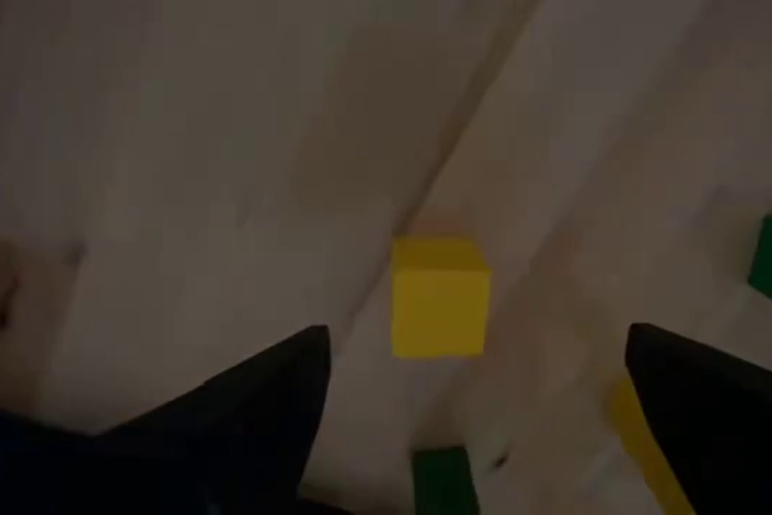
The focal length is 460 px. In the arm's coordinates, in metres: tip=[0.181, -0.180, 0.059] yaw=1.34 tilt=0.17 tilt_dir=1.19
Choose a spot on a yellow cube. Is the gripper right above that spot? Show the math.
Yellow cube: at (442, 273)
Spot straight below the gripper: (458, 289)
Offset right in the image: about -0.004 m
Offset up in the image: about 0.005 m
Image right, in the arm's axes = (cos(yaw), sin(yaw)) = (cos(1.34), sin(1.34)) = (0.229, 0.973)
Image up, in the arm's axes = (-sin(yaw), cos(yaw)) = (-0.973, 0.229)
Move = offset right * image right + offset up * image up = -0.004 * (0.229, 0.973) + 0.005 * (-0.973, 0.229) = (-0.006, -0.003) m
Goal = tip + move = (0.181, -0.180) + (-0.006, -0.003) = (0.175, -0.183) m
Length of the move = sqrt((-0.006)^2 + (-0.003)^2) = 0.007 m
Lined up (within 0.02 m)? 0.007 < 0.02, so yes
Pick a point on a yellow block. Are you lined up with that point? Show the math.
Yellow block: at (626, 412)
Spot straight below the gripper: (458, 289)
Offset right in the image: about 0.076 m
Offset up in the image: about -0.071 m
Image right, in the arm's axes = (cos(yaw), sin(yaw)) = (cos(1.34), sin(1.34)) = (0.229, 0.973)
Image up, in the arm's axes = (-sin(yaw), cos(yaw)) = (-0.973, 0.229)
Move = offset right * image right + offset up * image up = 0.076 * (0.229, 0.973) + (-0.071) * (-0.973, 0.229) = (0.086, 0.058) m
Goal = tip + move = (0.181, -0.180) + (0.086, 0.058) = (0.267, -0.122) m
Length of the move = sqrt(0.086^2 + 0.058^2) = 0.104 m
Lined up (within 0.02 m)? 0.104 >= 0.02, so no
